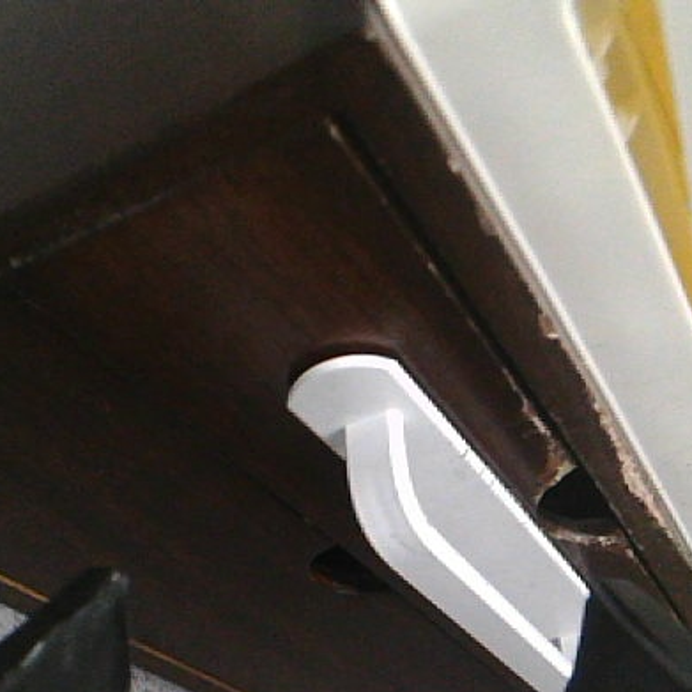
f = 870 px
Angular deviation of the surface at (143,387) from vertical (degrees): 1 degree
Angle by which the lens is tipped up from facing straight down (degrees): 68 degrees
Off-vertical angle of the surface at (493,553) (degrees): 5 degrees
